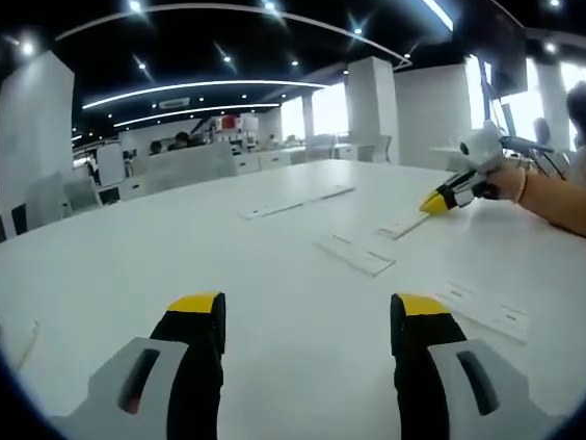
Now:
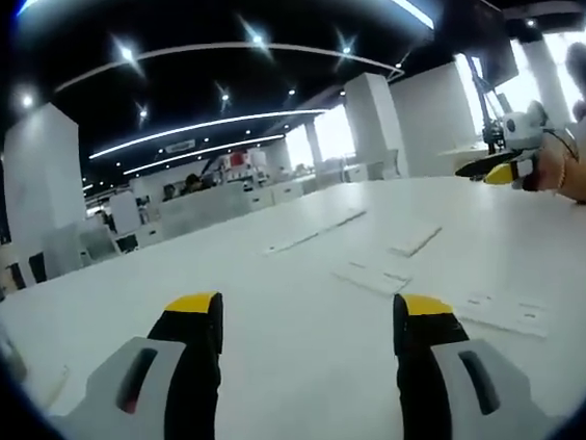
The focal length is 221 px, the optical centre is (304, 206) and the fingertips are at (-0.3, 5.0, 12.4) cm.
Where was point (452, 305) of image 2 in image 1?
[439, 297]
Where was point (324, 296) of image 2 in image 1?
[305, 267]
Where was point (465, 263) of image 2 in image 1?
[450, 256]
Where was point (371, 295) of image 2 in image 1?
[354, 272]
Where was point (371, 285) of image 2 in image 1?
[354, 261]
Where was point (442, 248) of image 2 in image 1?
[426, 237]
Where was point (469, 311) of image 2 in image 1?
[451, 302]
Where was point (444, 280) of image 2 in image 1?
[428, 268]
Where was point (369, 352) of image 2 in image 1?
[353, 328]
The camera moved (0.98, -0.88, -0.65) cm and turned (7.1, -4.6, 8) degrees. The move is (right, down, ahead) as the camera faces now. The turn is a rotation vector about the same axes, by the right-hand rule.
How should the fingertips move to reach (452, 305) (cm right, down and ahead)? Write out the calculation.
Same point in image 1: (439, 297)
Lens distortion: too large to triangulate
Depth by eye ≈ 16.0 cm
Right of the camera ≈ 14.1 cm
Down from the camera ≈ 9.4 cm
From the fingertips = (right, down, depth) - fingertips = (14.1, 9.4, 16.0) - (-0.3, 5.0, 12.4) = (14.4, 4.4, 3.6) cm
Between the fingers? no
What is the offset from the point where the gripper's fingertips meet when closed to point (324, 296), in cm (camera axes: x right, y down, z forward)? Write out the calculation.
Same point in image 1: (305, 267)
Lens distortion: too large to triangulate
Depth by eye ≈ 25.2 cm
Right of the camera ≈ 2.4 cm
Down from the camera ≈ 11.0 cm
From the fingertips = (right, down, depth) - fingertips = (2.4, 11.0, 25.2) - (-0.3, 5.0, 12.4) = (2.7, 6.0, 12.8) cm
Between the fingers? no
